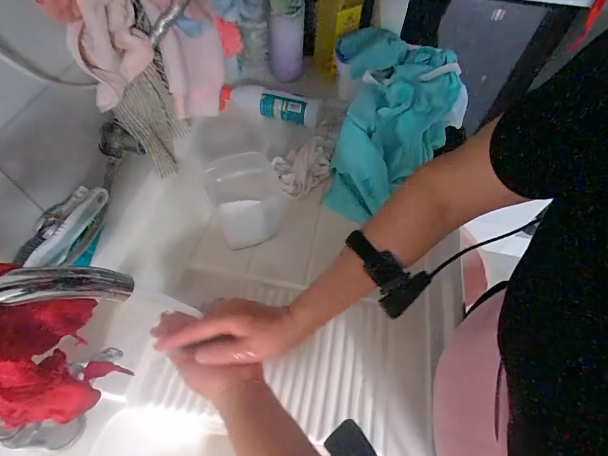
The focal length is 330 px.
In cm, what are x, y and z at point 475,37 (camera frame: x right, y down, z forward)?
(50.9, -56.8, 98.5)

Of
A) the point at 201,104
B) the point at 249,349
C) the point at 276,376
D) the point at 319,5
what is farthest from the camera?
the point at 319,5

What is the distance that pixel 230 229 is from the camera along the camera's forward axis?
1.910 ft

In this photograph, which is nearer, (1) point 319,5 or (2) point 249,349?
(2) point 249,349

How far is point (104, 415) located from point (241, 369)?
21.5 cm

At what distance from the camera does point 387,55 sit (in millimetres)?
685

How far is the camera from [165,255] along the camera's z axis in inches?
21.93

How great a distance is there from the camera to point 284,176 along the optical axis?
610mm

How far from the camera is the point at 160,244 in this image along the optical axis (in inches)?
22.09

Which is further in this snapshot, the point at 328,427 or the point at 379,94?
the point at 379,94

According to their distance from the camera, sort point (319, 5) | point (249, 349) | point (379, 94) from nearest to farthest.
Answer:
point (249, 349) → point (379, 94) → point (319, 5)

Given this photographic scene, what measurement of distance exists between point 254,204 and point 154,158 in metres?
0.186

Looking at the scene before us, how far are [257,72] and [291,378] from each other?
0.710 m

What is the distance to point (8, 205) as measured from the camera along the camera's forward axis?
1.394 ft

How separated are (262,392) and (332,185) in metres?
0.384

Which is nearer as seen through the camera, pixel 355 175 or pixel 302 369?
pixel 302 369

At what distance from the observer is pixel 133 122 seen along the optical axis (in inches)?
20.51

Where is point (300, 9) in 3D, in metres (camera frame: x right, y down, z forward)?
(-0.007, -0.445, 0.673)

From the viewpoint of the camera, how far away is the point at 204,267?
55.2 centimetres

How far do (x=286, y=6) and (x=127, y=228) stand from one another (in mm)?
517

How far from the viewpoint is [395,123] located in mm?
621

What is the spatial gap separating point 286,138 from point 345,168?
7.93 inches

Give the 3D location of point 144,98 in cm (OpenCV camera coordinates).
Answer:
(-25.4, -20.7, 52.7)
